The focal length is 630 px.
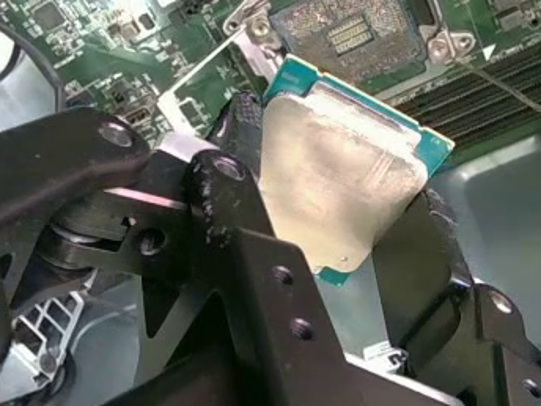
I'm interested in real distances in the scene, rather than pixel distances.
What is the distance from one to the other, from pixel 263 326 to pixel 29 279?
4.4cm

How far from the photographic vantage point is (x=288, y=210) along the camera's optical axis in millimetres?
150

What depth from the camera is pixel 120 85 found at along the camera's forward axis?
0.31m

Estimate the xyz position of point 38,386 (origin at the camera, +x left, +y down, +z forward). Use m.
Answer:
(0.120, 0.095, 0.324)

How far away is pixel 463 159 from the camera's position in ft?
1.07

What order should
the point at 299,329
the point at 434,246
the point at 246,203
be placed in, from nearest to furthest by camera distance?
the point at 299,329 < the point at 246,203 < the point at 434,246

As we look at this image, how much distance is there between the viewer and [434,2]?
0.28 metres

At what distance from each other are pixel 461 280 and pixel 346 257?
0.126 feet

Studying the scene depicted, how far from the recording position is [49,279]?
0.330 feet

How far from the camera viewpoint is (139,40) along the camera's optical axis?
11.81 inches

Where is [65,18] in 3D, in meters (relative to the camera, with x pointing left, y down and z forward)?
(0.096, -0.087, 0.296)

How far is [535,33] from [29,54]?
238 mm

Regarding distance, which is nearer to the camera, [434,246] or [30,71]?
[434,246]

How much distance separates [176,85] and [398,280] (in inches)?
7.94

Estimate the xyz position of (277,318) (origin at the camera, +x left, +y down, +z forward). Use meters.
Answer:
(-0.001, 0.015, 0.079)

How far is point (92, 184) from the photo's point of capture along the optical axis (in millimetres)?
95

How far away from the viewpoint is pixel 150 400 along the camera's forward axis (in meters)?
0.07

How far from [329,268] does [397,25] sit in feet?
0.55

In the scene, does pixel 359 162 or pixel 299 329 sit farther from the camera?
pixel 359 162

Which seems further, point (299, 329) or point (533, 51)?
point (533, 51)

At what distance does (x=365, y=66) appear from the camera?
29.9 cm

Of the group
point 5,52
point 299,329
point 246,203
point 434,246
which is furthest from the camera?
point 5,52

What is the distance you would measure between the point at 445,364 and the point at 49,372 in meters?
0.27
